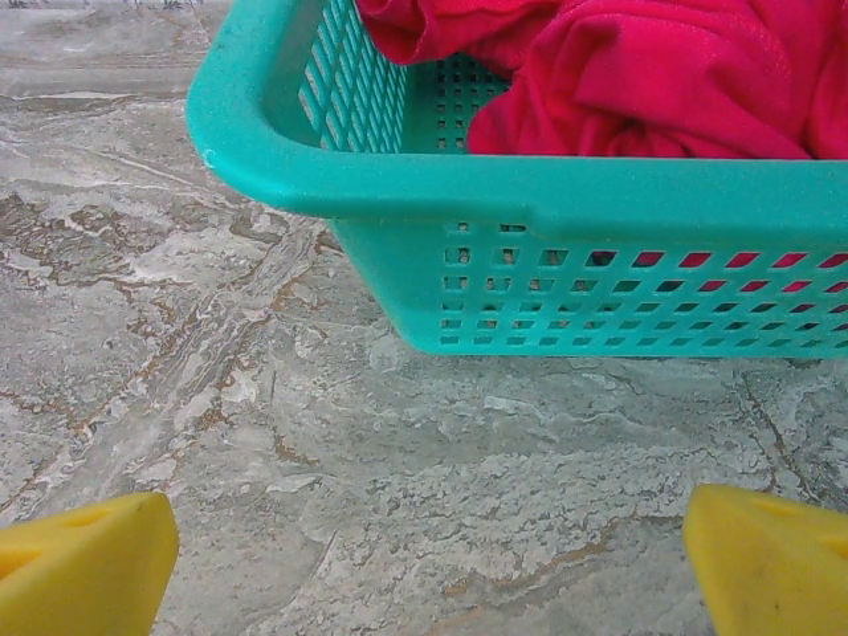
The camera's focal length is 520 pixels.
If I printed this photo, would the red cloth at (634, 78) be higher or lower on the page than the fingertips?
higher

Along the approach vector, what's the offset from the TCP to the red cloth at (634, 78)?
0.104 m

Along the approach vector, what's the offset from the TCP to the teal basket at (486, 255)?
0.037 m

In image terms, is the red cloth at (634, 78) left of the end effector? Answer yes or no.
no

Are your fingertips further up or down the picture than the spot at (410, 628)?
up

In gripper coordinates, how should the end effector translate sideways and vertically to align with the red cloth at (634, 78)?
0.063 m right, then 0.071 m up

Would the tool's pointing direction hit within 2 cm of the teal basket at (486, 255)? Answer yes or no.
no

